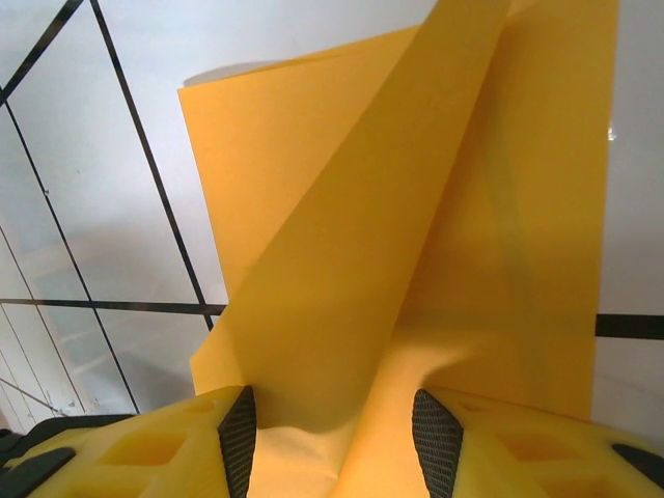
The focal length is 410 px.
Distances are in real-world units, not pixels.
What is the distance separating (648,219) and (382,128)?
4.1 centimetres

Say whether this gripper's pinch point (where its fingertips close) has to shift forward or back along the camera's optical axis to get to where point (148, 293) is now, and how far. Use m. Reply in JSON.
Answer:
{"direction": "forward", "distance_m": 0.064}

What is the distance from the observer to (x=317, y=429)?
9.9 cm

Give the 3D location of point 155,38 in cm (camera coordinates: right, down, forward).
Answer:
(-4.6, -5.5, 10.5)

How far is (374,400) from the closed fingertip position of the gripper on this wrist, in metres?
0.011

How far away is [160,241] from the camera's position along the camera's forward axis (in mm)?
138

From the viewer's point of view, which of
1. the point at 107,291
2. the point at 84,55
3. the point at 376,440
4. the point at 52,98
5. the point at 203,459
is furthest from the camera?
the point at 107,291

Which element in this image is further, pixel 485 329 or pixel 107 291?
pixel 107 291

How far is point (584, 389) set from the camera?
0.069 metres

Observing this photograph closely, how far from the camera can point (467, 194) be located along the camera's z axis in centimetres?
7.0

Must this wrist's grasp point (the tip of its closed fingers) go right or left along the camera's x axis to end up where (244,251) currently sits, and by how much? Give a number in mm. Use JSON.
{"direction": "left", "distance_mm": 26}

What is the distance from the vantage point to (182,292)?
0.141m

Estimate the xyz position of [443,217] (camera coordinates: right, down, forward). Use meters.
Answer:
(0.020, -0.007, 0.074)

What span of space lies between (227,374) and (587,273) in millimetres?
82

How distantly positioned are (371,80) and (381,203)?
2.2 centimetres

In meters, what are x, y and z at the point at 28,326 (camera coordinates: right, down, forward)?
(-0.222, 0.053, 0.297)

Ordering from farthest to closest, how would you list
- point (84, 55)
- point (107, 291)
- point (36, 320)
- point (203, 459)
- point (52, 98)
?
point (36, 320), point (107, 291), point (52, 98), point (84, 55), point (203, 459)

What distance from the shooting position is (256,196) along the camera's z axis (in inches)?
3.99

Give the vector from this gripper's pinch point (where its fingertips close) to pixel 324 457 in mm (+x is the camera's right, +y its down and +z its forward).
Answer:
(-4, 17, 10)

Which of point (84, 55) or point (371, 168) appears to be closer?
point (371, 168)

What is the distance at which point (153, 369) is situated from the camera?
18.1cm

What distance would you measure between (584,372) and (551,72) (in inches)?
1.90

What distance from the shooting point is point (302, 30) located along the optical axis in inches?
3.08

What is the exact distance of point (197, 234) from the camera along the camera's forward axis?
123 millimetres

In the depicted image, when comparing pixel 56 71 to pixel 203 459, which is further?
pixel 56 71

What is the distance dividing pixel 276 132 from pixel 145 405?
172 mm

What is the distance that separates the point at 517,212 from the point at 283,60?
5.4cm
